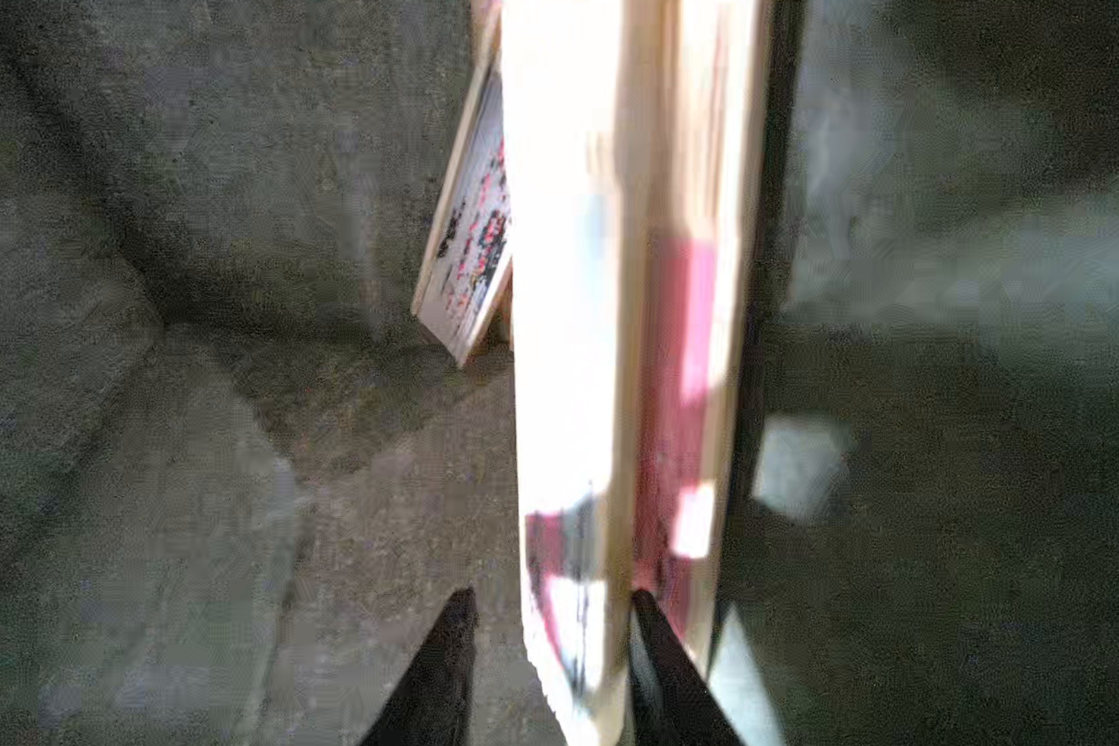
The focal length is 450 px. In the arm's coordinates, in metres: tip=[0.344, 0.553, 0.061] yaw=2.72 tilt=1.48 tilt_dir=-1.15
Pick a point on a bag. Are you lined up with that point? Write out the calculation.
Bag: pixel (151, 412)
Going straight down, the gripper lands at: (549, 613)
Gap right in the image ≈ -0.062 m
Gap up in the image ≈ 0.046 m
Image right, in the arm's axes = (cos(yaw), sin(yaw)) = (cos(2.72), sin(2.72)) = (-0.912, 0.409)
Image up, in the arm's axes = (-sin(yaw), cos(yaw)) = (-0.409, -0.912)
Move = gap right × image right + gap up × image up = -0.062 × (-0.912, 0.409) + 0.046 × (-0.409, -0.912) = (0.038, -0.067) m
New position = tip + move = (0.344, 0.553) + (0.038, -0.067) = (0.382, 0.486) m
Length of the move = √(0.038² + (-0.067)²) = 0.077 m
Lined up (within 0.02 m)? 0.077 ≥ 0.02, so no
